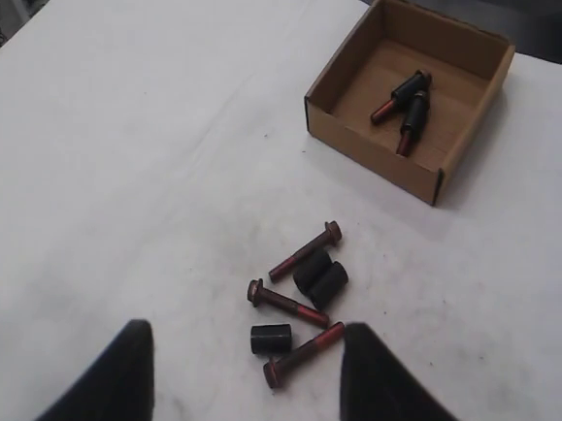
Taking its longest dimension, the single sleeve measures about 0.031 m.
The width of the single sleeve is 0.021 m.
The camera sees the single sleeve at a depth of 0.374 m.
